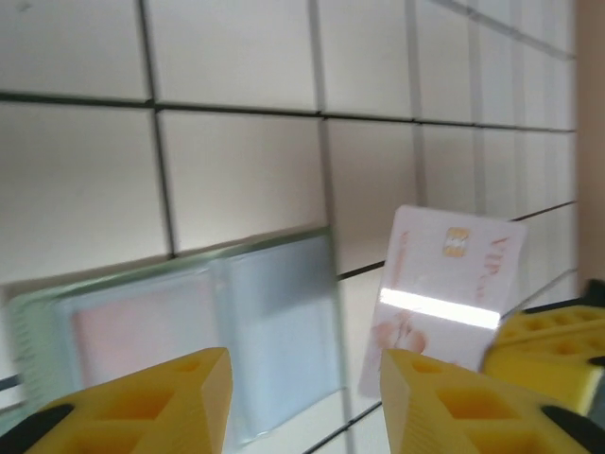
Question: Does the pale card at 444,293 lie on the left-hand or right-hand side of the gripper?
Answer: Right

Question: How far ahead of the fingertips is the pale card at 444,293, measured along the gripper's pointing direction? Report lengths in inches.
Answer: Roughly 2.3 inches

